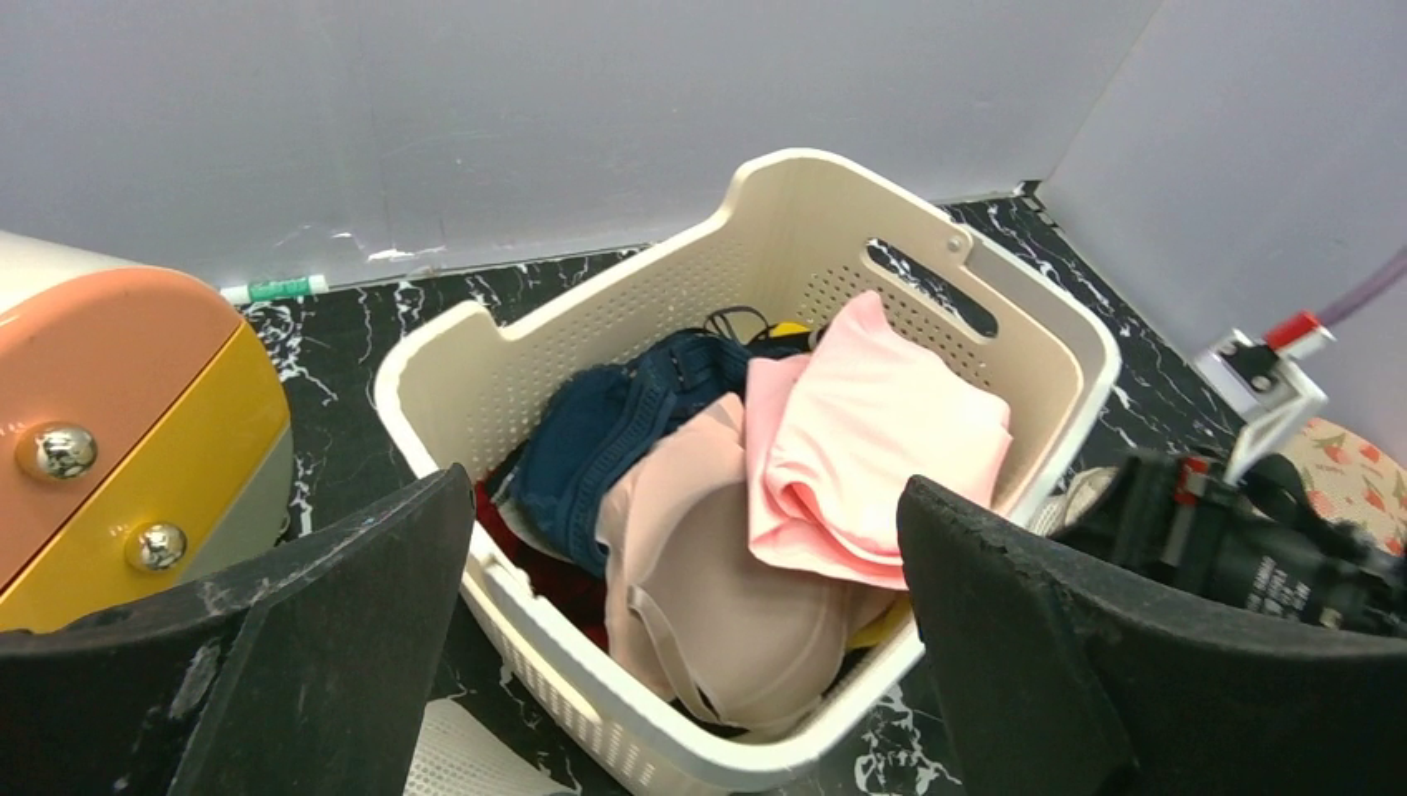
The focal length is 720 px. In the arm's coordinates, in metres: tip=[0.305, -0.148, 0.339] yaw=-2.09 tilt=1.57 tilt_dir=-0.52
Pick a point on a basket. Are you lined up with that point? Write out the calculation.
Basket: pixel (774, 256)
Where the gripper would land if lowered straight down: (615, 707)
Gap right in the picture ~ 0.095 m
Gap up in the picture ~ 0.342 m
Picture right, in the arm's axes = (cos(yaw), sin(yaw)) = (cos(-2.09), sin(-2.09)) = (-0.496, -0.868)
Picture up, in the arm's axes = (-sin(yaw), cos(yaw)) = (0.868, -0.496)
Move = gap right * picture right + gap up * picture up = 0.095 * (-0.496, -0.868) + 0.342 * (0.868, -0.496) = (0.250, -0.252) m
Goal = tip + move = (0.305, -0.148) + (0.250, -0.252) = (0.555, -0.400) m
Distance to move = sqrt(0.250**2 + (-0.252)**2) = 0.355 m
Lined up (within 0.02 m)? 0.355 >= 0.02, so no
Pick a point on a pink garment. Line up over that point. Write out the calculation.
Pink garment: pixel (866, 418)
Where the gripper would land if lowered straight down: (615, 707)
Gap right in the picture ~ 0.135 m
Gap up in the picture ~ 0.182 m
Picture right, in the arm's axes = (cos(yaw), sin(yaw)) = (cos(-2.09), sin(-2.09)) = (-0.496, -0.868)
Picture up, in the arm's axes = (-sin(yaw), cos(yaw)) = (0.868, -0.496)
Move = gap right * picture right + gap up * picture up = 0.135 * (-0.496, -0.868) + 0.182 * (0.868, -0.496) = (0.091, -0.207) m
Goal = tip + move = (0.305, -0.148) + (0.091, -0.207) = (0.396, -0.355) m
Distance to move = sqrt(0.091**2 + (-0.207)**2) = 0.226 m
Lined up to begin with (within 0.02 m)? 0.226 >= 0.02, so no
